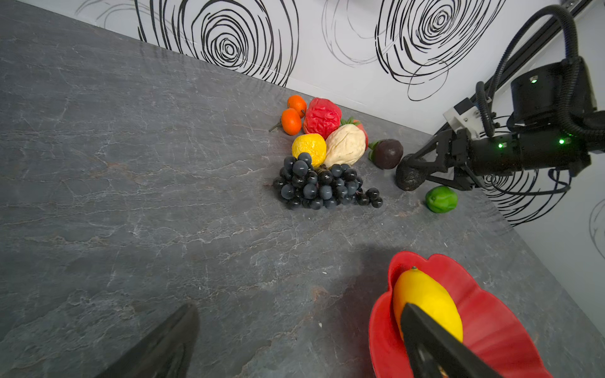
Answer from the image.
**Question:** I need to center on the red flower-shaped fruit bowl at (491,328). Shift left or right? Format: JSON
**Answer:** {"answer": "right"}

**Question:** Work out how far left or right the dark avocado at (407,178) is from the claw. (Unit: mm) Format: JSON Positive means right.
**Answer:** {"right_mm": 215}

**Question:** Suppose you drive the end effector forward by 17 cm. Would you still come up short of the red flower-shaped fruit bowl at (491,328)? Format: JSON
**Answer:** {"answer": false}

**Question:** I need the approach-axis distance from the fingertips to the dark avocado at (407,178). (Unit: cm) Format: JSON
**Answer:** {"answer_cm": 32.5}

